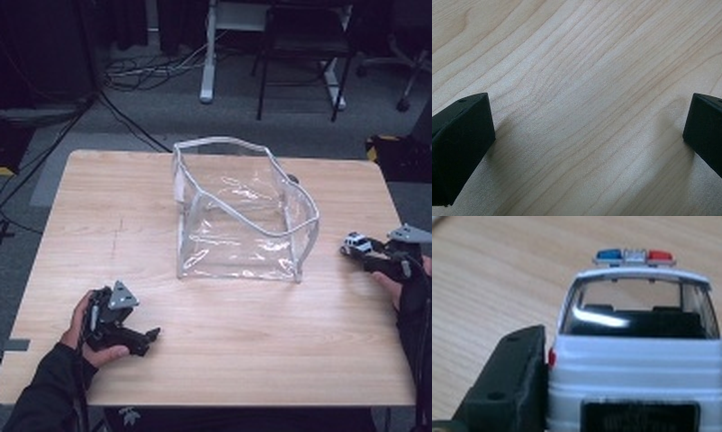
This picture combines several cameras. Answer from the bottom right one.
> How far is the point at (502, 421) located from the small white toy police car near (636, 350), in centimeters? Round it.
3
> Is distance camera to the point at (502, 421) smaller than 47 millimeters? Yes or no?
No
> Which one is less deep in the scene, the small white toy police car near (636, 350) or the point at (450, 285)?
small white toy police car near (636, 350)
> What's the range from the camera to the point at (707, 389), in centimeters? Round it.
8
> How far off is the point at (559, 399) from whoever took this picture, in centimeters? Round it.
8
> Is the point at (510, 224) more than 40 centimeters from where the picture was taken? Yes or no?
No
